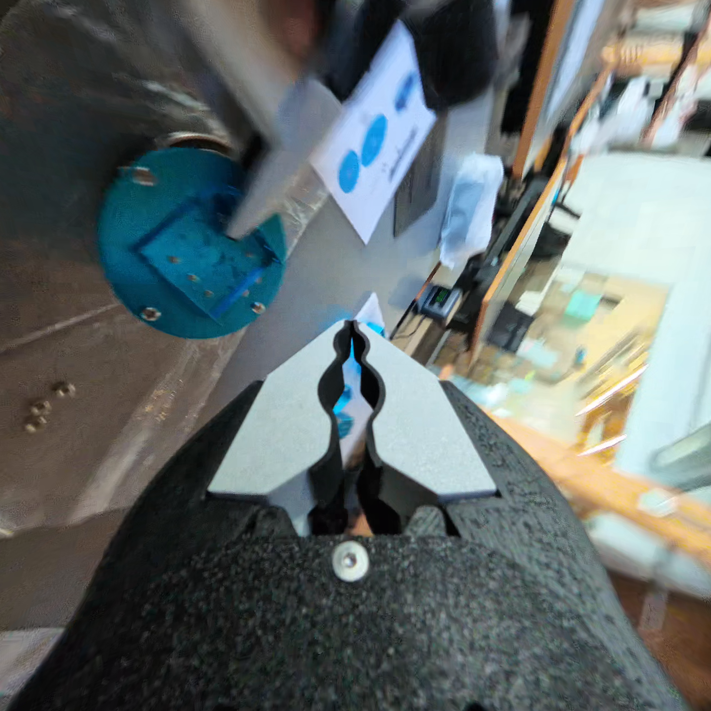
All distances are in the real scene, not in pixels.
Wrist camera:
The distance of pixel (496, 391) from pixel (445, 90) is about 451 centimeters.
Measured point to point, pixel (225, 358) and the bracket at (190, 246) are 15 centimeters apart.
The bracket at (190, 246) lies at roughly 12 centimeters from the camera.
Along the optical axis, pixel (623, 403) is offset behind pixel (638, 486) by 165 centimeters.
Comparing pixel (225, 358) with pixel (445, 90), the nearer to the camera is pixel (445, 90).
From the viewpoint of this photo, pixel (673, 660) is 259 centimeters away.
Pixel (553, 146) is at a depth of 213 centimeters.
